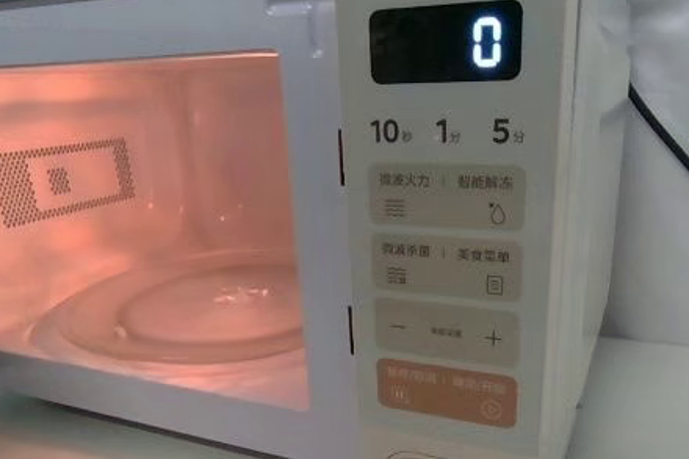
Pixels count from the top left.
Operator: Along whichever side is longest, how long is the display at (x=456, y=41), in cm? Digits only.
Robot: 5
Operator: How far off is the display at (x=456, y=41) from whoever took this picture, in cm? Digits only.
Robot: 20
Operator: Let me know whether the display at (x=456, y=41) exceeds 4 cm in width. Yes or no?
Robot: no
